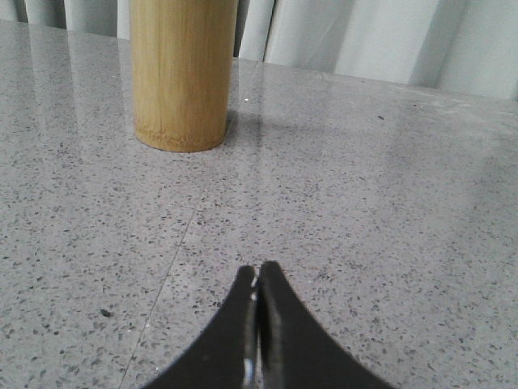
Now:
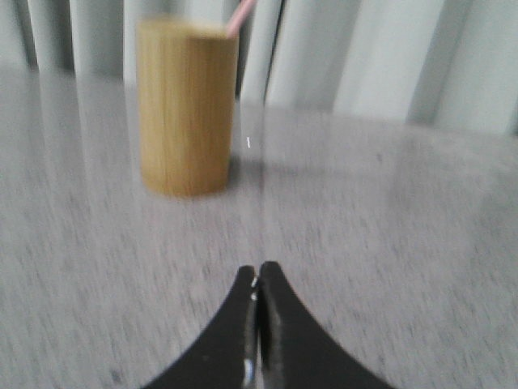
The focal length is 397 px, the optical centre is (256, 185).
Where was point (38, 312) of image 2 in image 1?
[28, 256]
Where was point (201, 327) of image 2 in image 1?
[195, 275]
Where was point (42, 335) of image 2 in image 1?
[32, 278]
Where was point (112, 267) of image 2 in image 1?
[105, 215]
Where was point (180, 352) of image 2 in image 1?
[174, 297]
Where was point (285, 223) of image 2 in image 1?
[282, 178]
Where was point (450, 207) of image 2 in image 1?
[451, 166]
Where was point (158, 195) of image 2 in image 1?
[152, 147]
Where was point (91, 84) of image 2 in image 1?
[83, 36]
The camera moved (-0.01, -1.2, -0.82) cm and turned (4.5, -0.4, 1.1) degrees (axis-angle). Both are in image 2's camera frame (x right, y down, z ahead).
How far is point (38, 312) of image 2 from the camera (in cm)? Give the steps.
In image 1: (28, 256)
Lens distortion: small
With the camera's turn undone = (28, 256) rotated by (-4.5, 0.4, -1.1) degrees = (29, 293)
Disparity in y = 293 − 312 = -19 px
Pixels from centre = 293 − 185 = 108 px
Depth = (focal length × move down − pixels from centre × move ahead) ÷ disparity = (397 × (-1.2) − 108 × (-0.82)) ÷ (-19) = (-476.4 − (-88.56)) ÷ (-19) = -387.84 ÷ (-19) = 20.4 cm
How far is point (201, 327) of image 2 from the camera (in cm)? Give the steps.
In image 1: (195, 275)
Lens distortion: small
With the camera's turn undone = (195, 275) rotated by (-4.5, 0.4, -1.1) degrees = (199, 309)
Disparity in y = 309 − 327 = -18 px
Pixels from centre = 309 − 185 = 124 px
Depth = (focal length × move down − pixels from centre × move ahead) ÷ disparity = (397 × (-1.2) − 124 × (-0.82)) ÷ (-18) = (-476.4 − (-101.68)) ÷ (-18) = -374.72 ÷ (-18) = 20.8 cm
